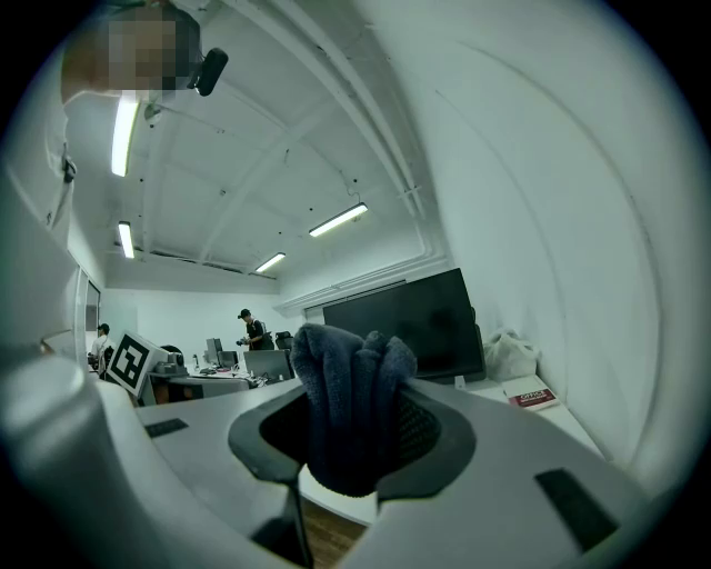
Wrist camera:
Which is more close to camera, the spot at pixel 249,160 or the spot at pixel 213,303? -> spot at pixel 249,160
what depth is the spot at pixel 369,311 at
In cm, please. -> 67
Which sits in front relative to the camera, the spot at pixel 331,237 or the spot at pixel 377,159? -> spot at pixel 377,159
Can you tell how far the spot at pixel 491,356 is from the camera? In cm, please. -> 55
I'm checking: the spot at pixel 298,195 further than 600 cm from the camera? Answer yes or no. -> No.
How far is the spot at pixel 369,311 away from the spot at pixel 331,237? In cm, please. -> 391
